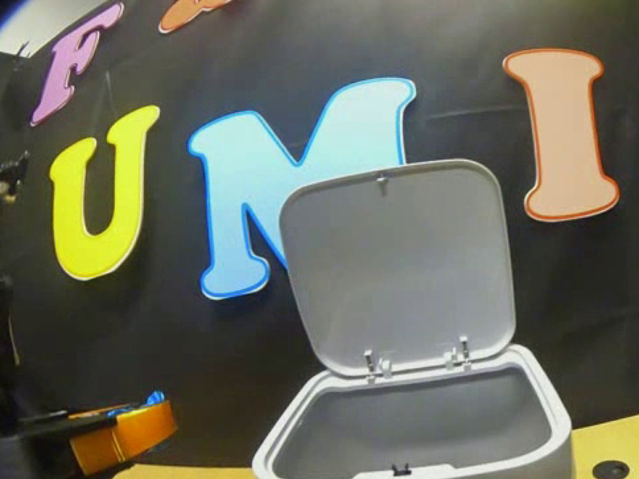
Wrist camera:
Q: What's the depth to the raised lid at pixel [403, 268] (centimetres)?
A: 33 centimetres
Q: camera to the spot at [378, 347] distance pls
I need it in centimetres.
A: 35 centimetres
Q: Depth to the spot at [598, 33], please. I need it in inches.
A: 20 inches
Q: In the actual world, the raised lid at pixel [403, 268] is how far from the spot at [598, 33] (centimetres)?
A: 56 centimetres
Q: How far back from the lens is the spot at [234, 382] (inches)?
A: 25 inches
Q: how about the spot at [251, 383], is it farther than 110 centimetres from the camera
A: No
